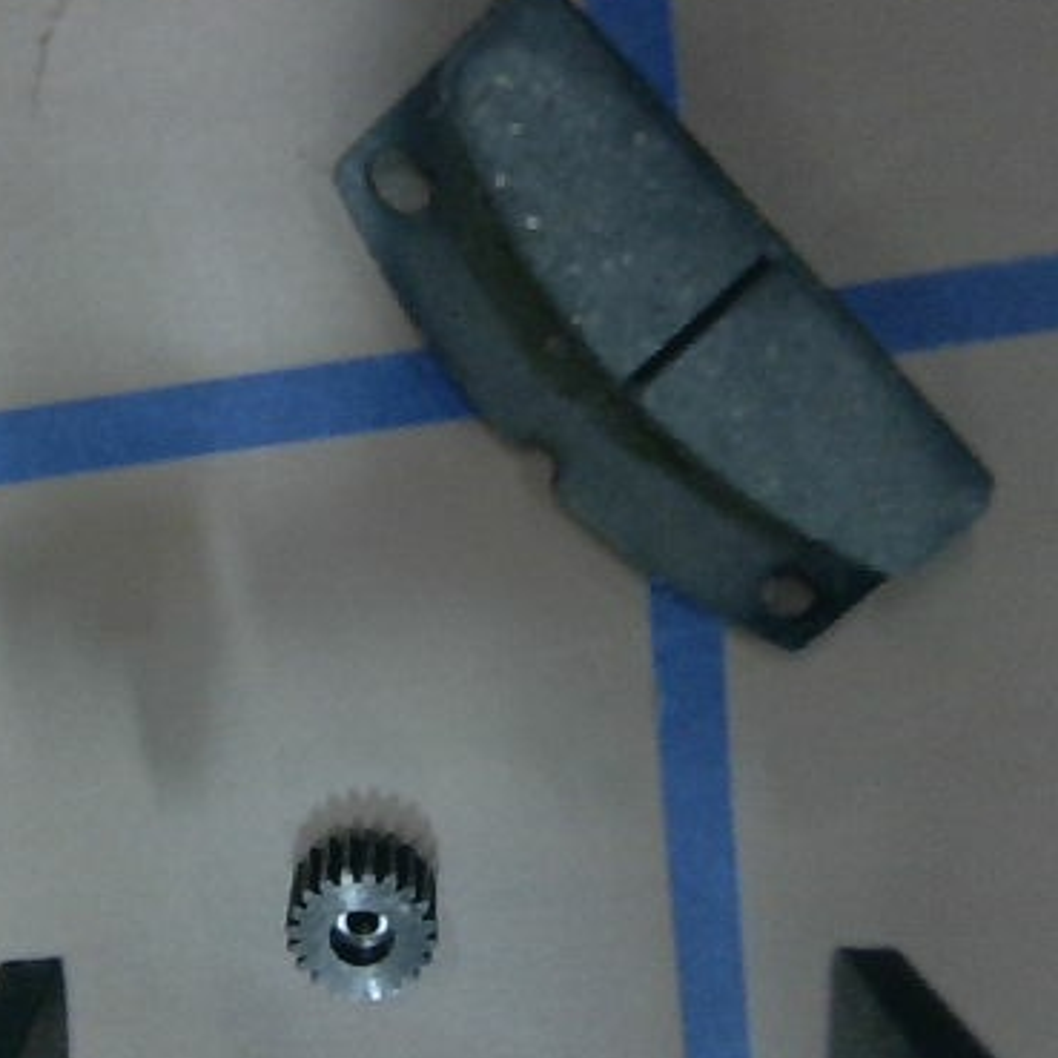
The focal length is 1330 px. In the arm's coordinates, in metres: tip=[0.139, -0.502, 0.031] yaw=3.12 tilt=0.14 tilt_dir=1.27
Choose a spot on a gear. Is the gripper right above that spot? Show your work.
Gear: at (365, 893)
Going straight down, the gripper lands at: (432, 854)
Offset right in the image ≈ -0.010 m
Offset up in the image ≈ -0.003 m
Image right, in the arm's axes = (cos(yaw), sin(yaw)) = (cos(3.12), sin(3.12)) = (-1.000, 0.022)
Image up, in the arm's axes = (-sin(yaw), cos(yaw)) = (-0.022, -1.000)
Move = offset right * image right + offset up * image up = -0.010 * (-1.000, 0.022) + (-0.003) * (-0.022, -1.000) = (0.010, 0.003) m
Goal = tip + move = (0.139, -0.502) + (0.010, 0.003) = (0.149, -0.499) m
Distance to move = sqrt(0.010^2 + 0.003^2) = 0.010 m
Lined up (within 0.02 m)? 0.010 < 0.02, so yes
